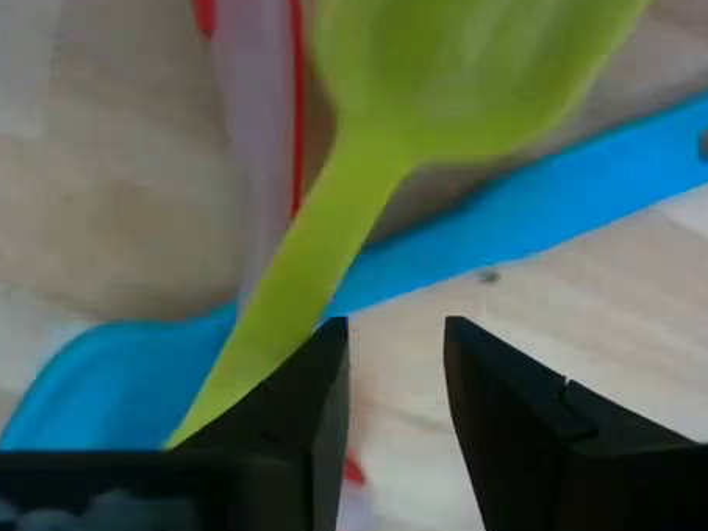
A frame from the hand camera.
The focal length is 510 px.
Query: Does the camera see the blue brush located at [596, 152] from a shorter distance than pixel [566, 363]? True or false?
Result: true
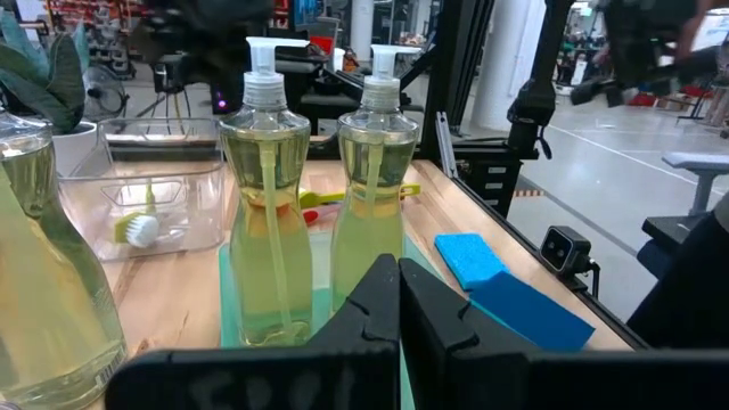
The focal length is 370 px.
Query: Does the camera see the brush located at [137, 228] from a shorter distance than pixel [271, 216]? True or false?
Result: false
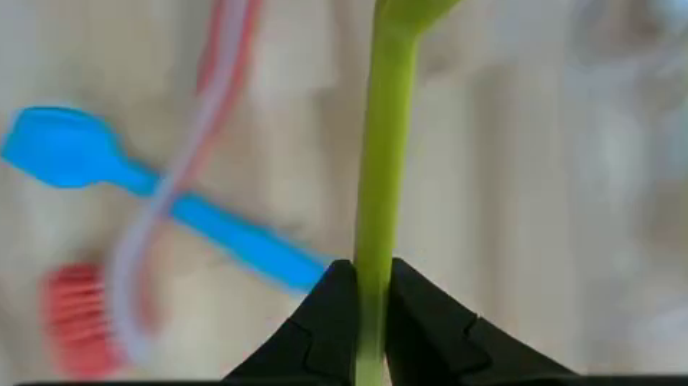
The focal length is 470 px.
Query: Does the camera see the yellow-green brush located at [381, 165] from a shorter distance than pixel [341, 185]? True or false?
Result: true
